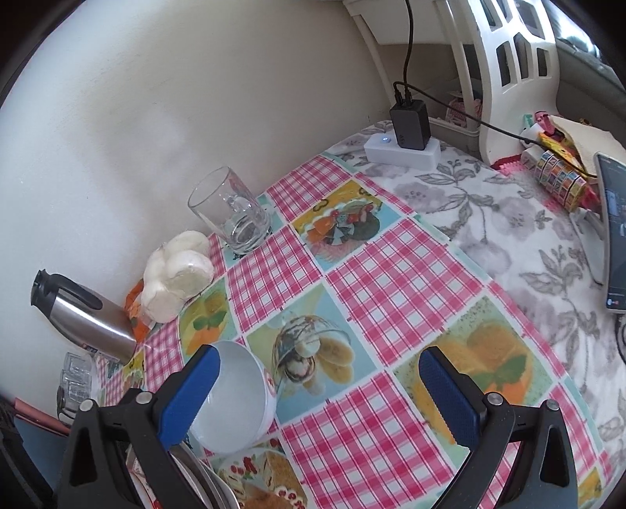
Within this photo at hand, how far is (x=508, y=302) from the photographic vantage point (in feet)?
0.573

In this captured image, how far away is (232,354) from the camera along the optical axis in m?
0.223

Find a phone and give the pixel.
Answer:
(614, 231)

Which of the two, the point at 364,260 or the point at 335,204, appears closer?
the point at 364,260

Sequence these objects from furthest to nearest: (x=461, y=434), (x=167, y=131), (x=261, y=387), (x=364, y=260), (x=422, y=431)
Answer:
(x=167, y=131), (x=364, y=260), (x=261, y=387), (x=422, y=431), (x=461, y=434)

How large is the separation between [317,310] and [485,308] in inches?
6.89

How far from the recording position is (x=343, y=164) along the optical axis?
0.367 m

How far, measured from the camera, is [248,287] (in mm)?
319

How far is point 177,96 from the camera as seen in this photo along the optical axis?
276 mm

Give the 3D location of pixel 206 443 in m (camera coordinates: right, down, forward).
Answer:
(-0.108, 0.164, 0.175)

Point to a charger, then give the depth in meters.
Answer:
[403,143], 0.287 meters

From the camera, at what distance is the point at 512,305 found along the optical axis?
0.171 metres

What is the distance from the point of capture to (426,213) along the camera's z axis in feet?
0.860

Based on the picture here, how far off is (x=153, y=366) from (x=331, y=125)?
583mm

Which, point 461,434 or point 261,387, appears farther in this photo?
point 261,387

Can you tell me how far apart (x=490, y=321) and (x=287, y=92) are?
47.9cm

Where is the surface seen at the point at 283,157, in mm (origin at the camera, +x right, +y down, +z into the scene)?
(-69, -241, 447)

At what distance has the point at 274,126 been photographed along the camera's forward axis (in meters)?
0.396

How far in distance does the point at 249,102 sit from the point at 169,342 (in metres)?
0.448
